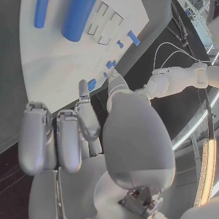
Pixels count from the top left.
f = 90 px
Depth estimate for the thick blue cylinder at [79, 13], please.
About 7.5 cm.
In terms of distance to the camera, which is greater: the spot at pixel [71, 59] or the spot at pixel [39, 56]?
The spot at pixel [71, 59].
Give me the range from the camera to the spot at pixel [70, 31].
About 8.9 cm.
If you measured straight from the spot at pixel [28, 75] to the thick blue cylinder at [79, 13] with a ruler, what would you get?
About 12.5 cm.
